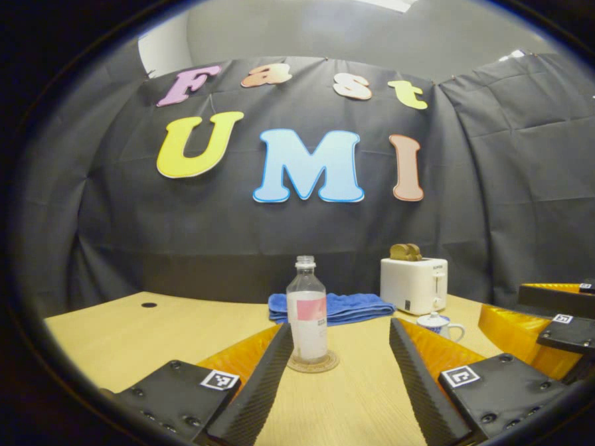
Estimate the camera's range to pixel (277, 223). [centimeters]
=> roughly 65.7 cm
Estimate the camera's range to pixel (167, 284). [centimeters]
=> roughly 65.0 cm
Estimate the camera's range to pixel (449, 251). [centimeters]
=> roughly 62.3 cm
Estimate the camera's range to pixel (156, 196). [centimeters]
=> roughly 68.5 cm
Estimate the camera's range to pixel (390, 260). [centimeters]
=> roughly 53.0 cm
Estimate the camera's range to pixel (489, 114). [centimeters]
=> roughly 50.8 cm
